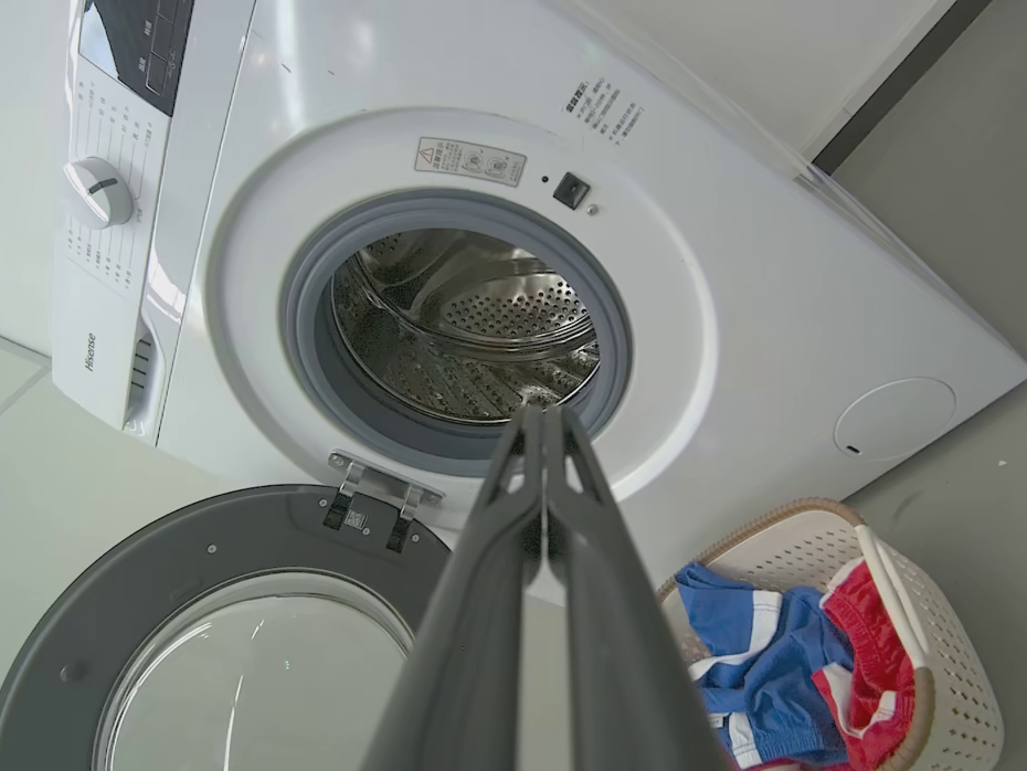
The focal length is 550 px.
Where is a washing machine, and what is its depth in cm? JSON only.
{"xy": [434, 219], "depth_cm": 44.7}
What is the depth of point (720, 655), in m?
0.546
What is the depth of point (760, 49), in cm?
84.8
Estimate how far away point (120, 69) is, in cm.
38.5
